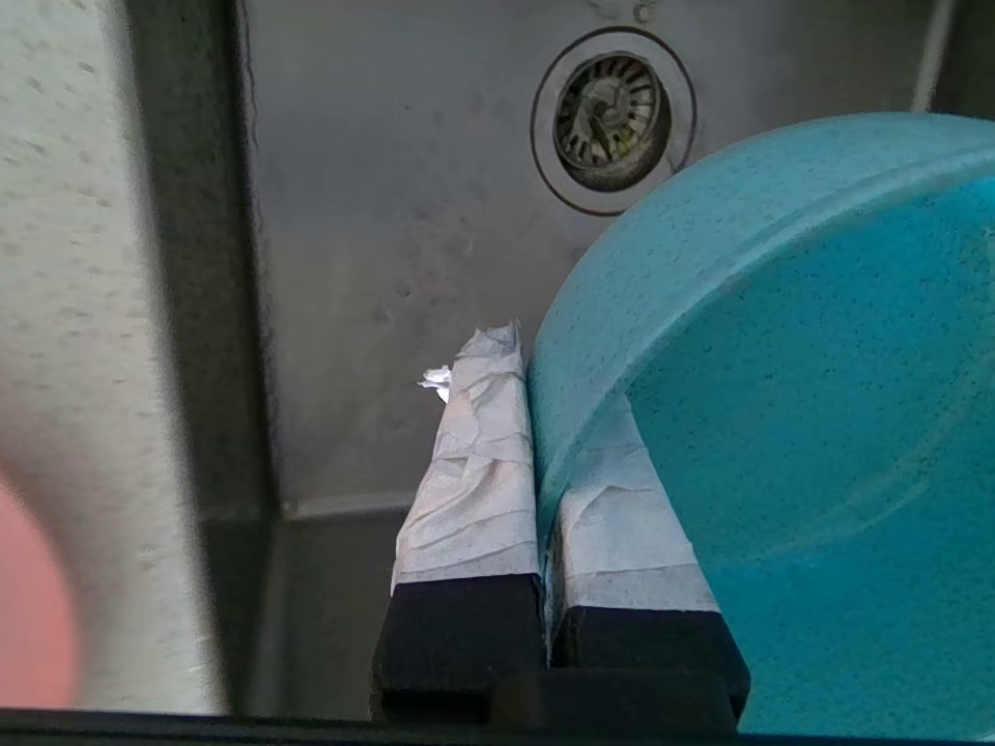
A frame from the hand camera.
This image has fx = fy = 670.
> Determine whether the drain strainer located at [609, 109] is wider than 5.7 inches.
no
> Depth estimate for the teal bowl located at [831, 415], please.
17.5 centimeters
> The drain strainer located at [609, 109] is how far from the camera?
45.3 centimeters
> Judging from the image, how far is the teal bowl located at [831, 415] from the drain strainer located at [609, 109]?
33.8 centimeters
